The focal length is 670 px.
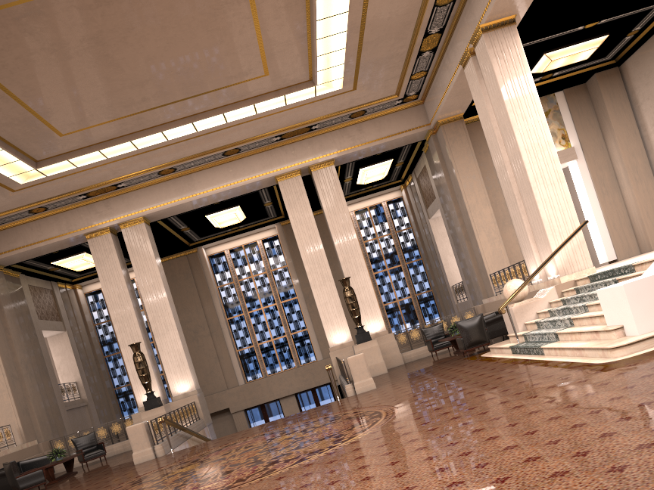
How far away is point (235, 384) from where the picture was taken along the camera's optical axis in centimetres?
2564

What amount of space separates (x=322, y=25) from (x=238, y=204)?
949cm

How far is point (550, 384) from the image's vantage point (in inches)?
293

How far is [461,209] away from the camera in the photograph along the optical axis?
1977 cm

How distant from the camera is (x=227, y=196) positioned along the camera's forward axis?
20.5m

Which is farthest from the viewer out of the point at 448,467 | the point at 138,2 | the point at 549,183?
the point at 549,183

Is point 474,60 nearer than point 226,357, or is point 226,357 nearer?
point 474,60

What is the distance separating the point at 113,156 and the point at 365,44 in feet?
22.5

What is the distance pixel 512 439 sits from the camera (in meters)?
5.28

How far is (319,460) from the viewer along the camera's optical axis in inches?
280

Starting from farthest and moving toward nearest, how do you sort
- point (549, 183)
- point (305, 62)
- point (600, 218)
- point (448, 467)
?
1. point (600, 218)
2. point (305, 62)
3. point (549, 183)
4. point (448, 467)

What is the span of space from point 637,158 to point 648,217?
173 centimetres

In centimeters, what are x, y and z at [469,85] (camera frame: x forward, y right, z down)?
(1543, 320, -355)

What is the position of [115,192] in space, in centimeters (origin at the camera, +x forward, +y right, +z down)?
(1965, -608, -148)

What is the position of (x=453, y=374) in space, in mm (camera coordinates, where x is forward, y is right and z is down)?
(11784, 2284, 2329)

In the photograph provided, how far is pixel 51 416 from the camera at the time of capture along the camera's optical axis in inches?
793

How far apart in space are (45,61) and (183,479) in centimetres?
779

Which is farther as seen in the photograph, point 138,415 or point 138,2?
point 138,415

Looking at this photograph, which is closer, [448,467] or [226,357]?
[448,467]

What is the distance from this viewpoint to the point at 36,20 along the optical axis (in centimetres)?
1110

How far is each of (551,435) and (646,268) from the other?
6.28 meters

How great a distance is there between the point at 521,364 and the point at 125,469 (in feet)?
26.8

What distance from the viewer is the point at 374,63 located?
16.7 m
